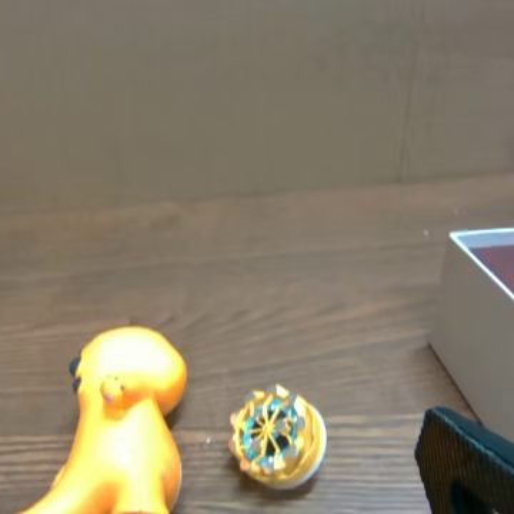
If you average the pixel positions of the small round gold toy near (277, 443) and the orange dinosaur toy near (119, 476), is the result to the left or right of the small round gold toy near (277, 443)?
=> left
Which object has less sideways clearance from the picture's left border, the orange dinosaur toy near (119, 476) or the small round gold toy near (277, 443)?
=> the orange dinosaur toy
